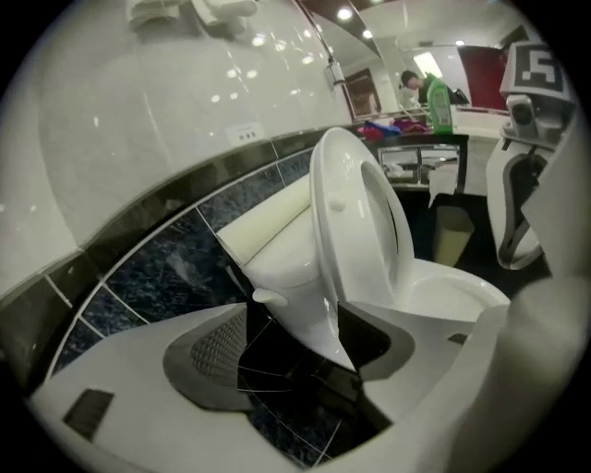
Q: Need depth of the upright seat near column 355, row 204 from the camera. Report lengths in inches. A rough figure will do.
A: Somewhere near 6 inches.
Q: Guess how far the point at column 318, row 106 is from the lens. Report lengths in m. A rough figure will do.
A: Depth: 0.45 metres.
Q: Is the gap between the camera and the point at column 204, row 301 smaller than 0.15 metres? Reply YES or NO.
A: NO.
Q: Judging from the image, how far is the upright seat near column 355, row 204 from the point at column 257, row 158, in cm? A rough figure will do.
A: I'd say 27 centimetres.
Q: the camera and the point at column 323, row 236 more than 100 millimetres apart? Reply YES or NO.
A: YES.
